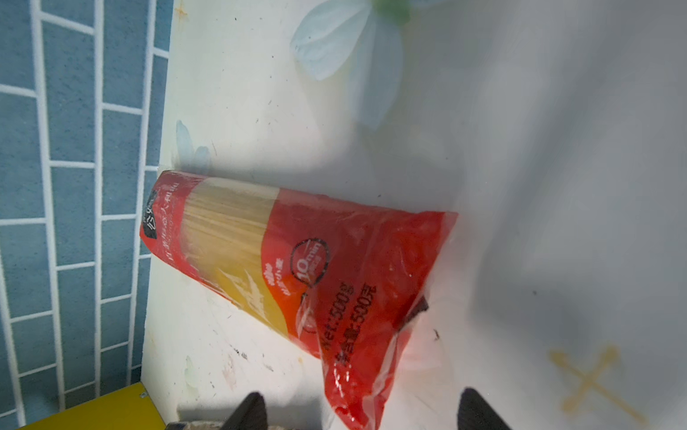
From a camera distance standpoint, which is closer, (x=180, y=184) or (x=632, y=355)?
(x=632, y=355)

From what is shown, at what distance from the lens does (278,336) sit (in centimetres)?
20.9

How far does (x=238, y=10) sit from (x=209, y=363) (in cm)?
28.6

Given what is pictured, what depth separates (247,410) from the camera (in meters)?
0.08

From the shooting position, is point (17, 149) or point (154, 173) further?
point (154, 173)

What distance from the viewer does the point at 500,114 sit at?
0.11 m

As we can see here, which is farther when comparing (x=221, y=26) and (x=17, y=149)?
(x=17, y=149)

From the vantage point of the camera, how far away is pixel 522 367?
10.3 centimetres

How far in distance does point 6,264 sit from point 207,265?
320mm

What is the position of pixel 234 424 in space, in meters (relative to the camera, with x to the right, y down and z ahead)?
(-0.028, 0.051, 0.077)

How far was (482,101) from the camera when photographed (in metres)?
0.11

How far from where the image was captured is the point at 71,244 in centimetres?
37.1

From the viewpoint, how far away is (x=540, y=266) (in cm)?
9.9

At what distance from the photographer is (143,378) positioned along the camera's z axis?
475mm

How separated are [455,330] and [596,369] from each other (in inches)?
1.79

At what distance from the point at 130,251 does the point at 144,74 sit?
0.21m

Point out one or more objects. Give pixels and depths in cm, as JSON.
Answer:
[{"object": "loose red spaghetti pack", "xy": [292, 268], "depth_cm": 12.7}]

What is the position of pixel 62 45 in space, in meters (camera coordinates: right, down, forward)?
(-0.254, -0.142, 0.296)
